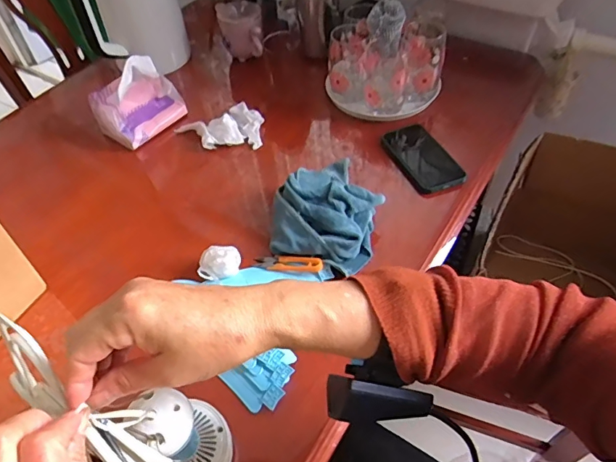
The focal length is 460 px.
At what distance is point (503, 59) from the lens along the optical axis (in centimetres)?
90.2

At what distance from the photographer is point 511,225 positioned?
2.956 feet

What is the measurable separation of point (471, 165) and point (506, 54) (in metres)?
0.266

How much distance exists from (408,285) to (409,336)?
3.2 cm

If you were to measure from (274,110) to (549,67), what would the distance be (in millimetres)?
527

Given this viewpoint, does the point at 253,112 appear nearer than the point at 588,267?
Yes

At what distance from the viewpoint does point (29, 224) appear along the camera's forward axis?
0.641 meters

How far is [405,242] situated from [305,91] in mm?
421

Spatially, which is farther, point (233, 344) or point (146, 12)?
point (146, 12)

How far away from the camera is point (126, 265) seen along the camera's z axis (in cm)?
61.6

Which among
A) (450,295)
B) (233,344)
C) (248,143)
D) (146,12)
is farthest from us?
(146,12)

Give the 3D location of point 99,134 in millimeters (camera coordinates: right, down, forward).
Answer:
(-348, -159, 764)

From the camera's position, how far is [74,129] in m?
0.770

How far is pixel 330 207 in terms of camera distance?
1.881 ft

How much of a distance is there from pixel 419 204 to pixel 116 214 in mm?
433

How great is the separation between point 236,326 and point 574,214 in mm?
769

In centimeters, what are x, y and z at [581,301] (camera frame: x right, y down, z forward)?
(17.9, 4.7, 30.9)

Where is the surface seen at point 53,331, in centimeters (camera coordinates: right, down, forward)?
(-29.3, 11.6, 51.1)

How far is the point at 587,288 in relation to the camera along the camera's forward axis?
85.0 cm

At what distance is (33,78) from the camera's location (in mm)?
2155

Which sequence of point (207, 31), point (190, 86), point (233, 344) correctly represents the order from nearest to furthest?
point (233, 344)
point (190, 86)
point (207, 31)

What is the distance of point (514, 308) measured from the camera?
30.1 centimetres

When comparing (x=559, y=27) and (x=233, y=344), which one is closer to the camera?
(x=233, y=344)
